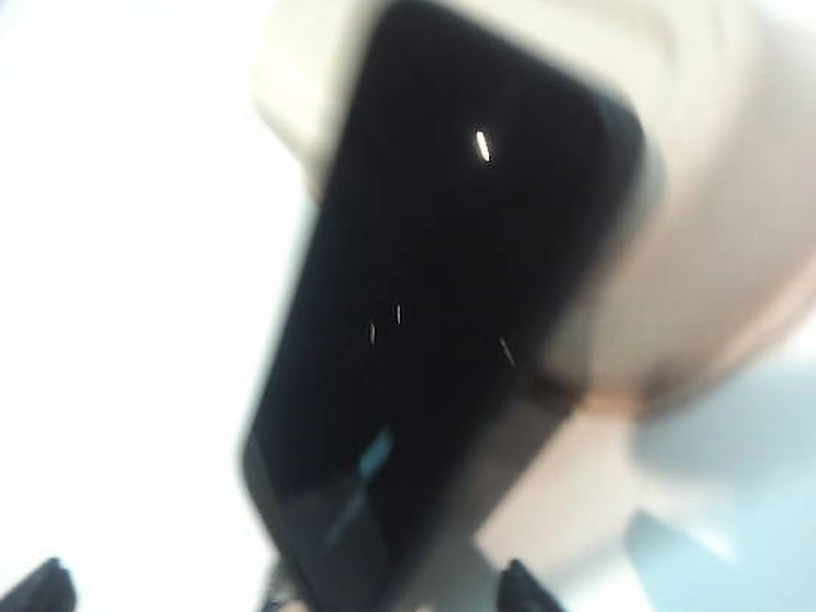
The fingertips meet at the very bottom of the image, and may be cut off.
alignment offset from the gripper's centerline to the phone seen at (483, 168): right 3.5 cm, up 3.6 cm
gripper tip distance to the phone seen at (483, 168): 8.9 cm
